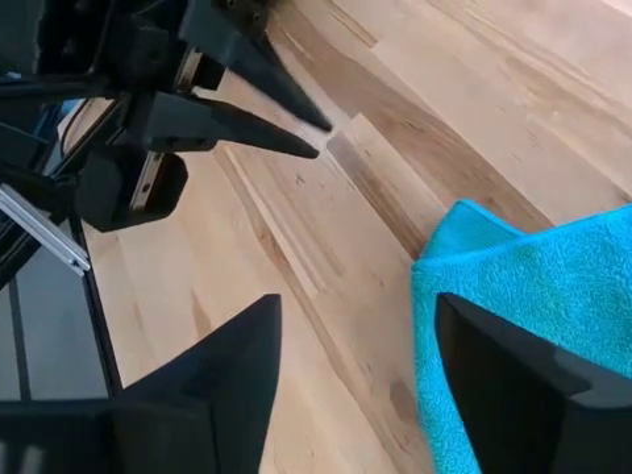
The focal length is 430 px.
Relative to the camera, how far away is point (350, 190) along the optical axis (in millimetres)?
368

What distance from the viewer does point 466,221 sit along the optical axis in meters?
0.305

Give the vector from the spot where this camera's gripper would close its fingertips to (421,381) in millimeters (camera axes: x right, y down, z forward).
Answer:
(59, 78, 178)

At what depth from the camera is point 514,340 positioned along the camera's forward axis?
7.7 cm

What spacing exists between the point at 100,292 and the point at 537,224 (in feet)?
1.524

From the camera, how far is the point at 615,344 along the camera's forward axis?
23.7 cm

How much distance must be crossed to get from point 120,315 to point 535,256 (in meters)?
0.418

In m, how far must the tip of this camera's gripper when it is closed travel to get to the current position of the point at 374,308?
0.222

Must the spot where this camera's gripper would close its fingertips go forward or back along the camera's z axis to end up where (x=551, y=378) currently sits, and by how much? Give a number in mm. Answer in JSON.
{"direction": "back", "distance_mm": 47}

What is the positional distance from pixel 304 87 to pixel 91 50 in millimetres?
273

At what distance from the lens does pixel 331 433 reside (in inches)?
12.36

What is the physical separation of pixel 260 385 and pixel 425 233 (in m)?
0.260

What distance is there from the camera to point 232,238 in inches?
16.59

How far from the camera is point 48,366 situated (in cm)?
196.0

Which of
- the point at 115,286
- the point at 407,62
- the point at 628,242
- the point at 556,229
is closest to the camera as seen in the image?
the point at 628,242

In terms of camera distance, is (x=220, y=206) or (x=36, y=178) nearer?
(x=220, y=206)

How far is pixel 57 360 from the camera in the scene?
1943mm

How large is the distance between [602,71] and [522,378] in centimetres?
31.2

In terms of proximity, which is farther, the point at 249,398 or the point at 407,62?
the point at 407,62

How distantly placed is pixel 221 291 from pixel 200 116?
0.231m

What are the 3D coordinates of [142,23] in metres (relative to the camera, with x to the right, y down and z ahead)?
(-0.075, -0.092, 0.185)

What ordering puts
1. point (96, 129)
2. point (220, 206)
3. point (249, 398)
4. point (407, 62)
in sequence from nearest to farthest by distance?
point (249, 398), point (407, 62), point (220, 206), point (96, 129)

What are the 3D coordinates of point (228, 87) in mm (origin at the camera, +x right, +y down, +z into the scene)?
(-101, -172, 495)

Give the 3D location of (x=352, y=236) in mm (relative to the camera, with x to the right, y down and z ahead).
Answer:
(30, 0, 354)

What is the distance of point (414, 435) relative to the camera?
28.5 cm

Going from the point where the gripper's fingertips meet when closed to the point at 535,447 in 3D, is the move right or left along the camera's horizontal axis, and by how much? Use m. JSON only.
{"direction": "right", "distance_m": 0.021}
